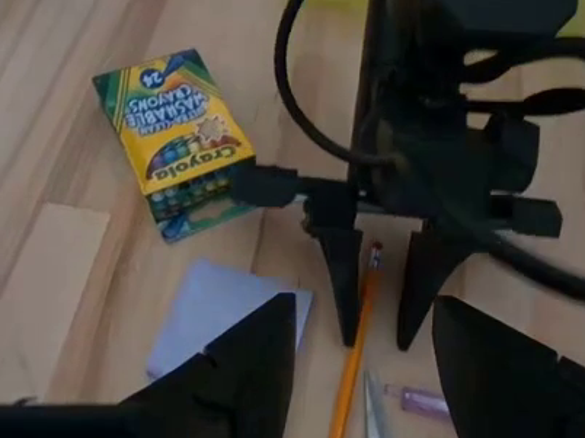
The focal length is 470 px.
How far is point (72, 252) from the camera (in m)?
0.286
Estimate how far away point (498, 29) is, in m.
0.164
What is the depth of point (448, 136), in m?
0.204
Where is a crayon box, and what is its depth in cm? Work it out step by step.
Location: (173, 141)
Endpoints: (147, 61), (221, 223)
Apparent size = √((221 - 147)² + (223 - 61)²) = 178 px
Physical size ≈ 12.1 cm
Distance from the camera = focal length × physical size / apparent size = 470 × 12.1 / 178 = 31.9 cm
